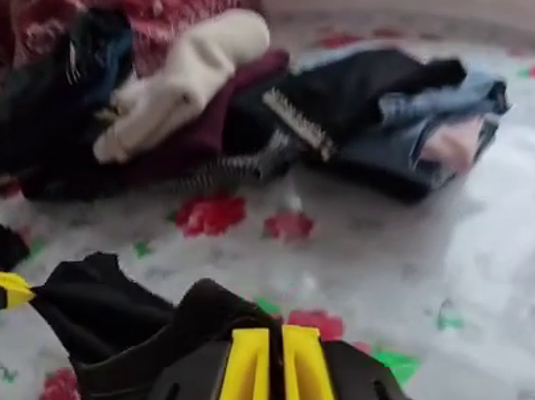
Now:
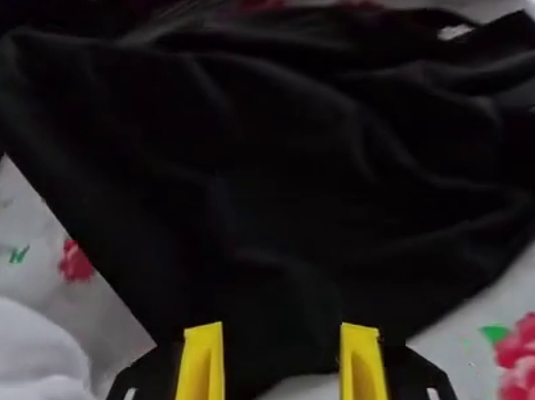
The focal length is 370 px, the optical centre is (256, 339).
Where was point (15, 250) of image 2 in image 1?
[7, 370]
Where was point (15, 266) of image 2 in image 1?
[9, 384]
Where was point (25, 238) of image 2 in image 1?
[16, 363]
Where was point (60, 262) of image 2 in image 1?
[40, 395]
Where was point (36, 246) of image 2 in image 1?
[24, 373]
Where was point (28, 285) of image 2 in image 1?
out of view
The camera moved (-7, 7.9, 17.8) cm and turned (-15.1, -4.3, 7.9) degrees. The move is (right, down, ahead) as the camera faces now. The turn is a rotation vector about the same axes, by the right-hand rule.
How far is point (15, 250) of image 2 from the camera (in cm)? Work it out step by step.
Same point in image 1: (7, 370)
Lens distortion: too large to triangulate
Estimated depth ≈ 44.1 cm
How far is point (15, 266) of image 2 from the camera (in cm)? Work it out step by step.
Same point in image 1: (9, 384)
Lens distortion: too large to triangulate
Estimated depth ≈ 43.0 cm
